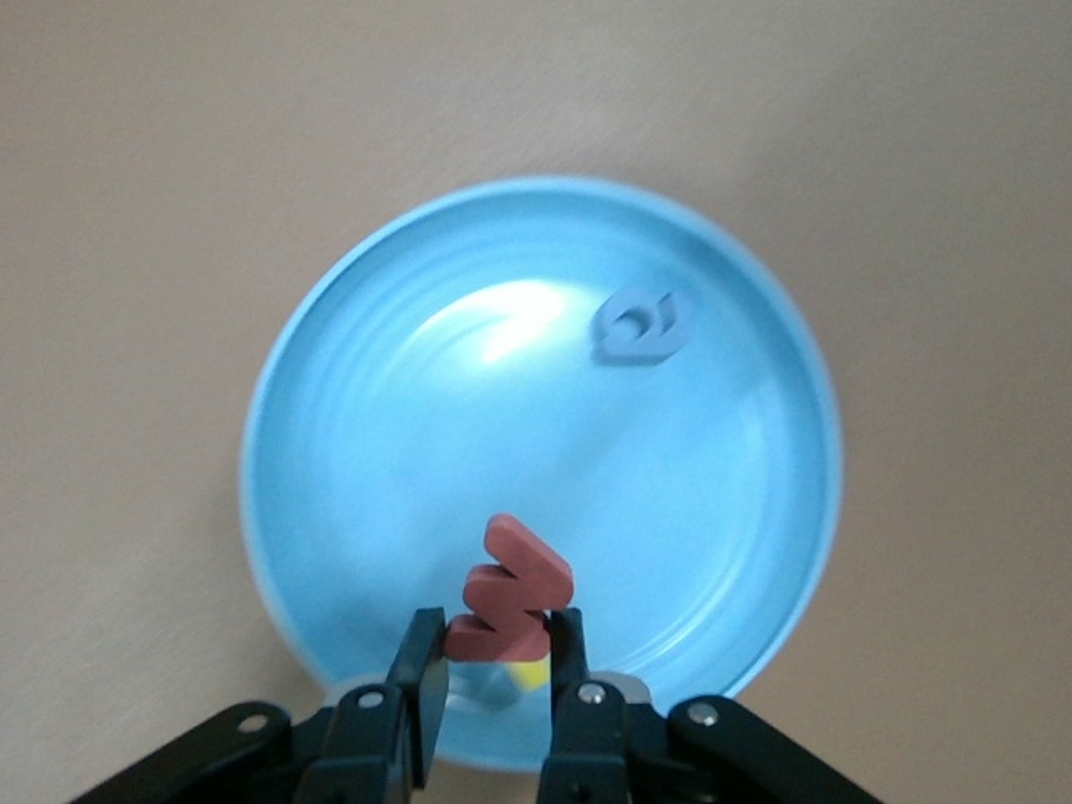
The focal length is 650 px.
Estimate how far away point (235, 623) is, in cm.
23.3
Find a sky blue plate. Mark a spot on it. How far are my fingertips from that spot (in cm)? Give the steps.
Where the fingertips would meet: pixel (496, 640), depth ≈ 16.4 cm
Sky blue plate: pixel (369, 503), depth ≈ 23.0 cm
Ahead = object depth − fingertip depth = 23.0 − 16.4 = 6.6 cm
Right of the fingertips ≈ -4.9 cm
Down from the fingertips ≈ -2.5 cm
Straight-line distance = √(ahead² + right² + down²) = √(6.6² + (-4.9)² + (-2.5)²) = 8.6 cm
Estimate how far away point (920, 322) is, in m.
0.247
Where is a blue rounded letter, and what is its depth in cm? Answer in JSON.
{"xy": [640, 322], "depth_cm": 23.0}
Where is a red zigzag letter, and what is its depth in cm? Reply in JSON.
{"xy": [508, 603], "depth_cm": 13.8}
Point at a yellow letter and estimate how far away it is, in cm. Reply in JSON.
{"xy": [535, 674], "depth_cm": 21.9}
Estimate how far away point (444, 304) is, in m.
0.226
